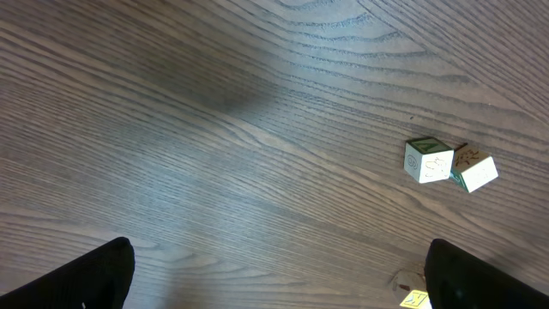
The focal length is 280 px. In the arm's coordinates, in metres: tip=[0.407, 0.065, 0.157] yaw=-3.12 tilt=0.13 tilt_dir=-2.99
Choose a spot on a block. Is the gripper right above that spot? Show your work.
Block: at (427, 154)
Where the gripper would land: (251, 114)
Offset right in the image ≈ 0.151 m
Offset up in the image ≈ -0.031 m
Image right, in the arm's axes = (cos(yaw), sin(yaw)) = (cos(-3.12), sin(-3.12)) = (-1.000, -0.022)
Image up, in the arm's axes = (-sin(yaw), cos(yaw)) = (0.022, -1.000)
Move = offset right × image right + offset up × image up = 0.151 × (-1.000, -0.022) + (-0.031) × (0.022, -1.000) = (-0.152, 0.028) m
Goal = tip + move = (0.407, 0.065) + (-0.152, 0.028) = (0.255, 0.093) m
Distance to move = √((-0.152)² + 0.028²) = 0.155 m
Lined up (within 0.02 m)? 0.155 ≥ 0.02, so no
